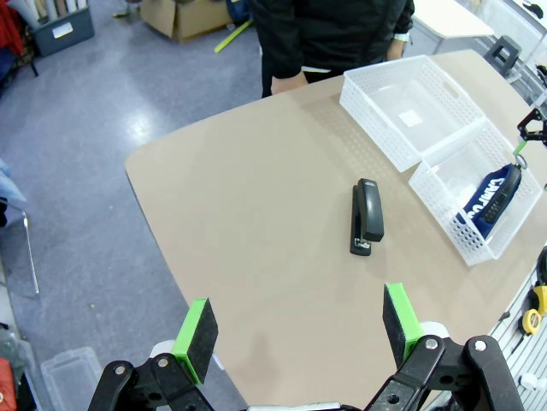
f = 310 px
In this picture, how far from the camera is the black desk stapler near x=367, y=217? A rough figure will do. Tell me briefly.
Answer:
The distance between the lens and the black desk stapler near x=367, y=217 is 42 centimeters.
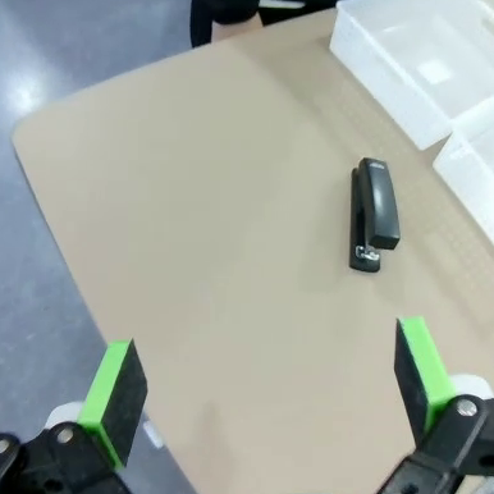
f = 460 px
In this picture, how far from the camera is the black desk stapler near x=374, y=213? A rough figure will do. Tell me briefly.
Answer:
The distance between the lens and the black desk stapler near x=374, y=213 is 43 centimeters.
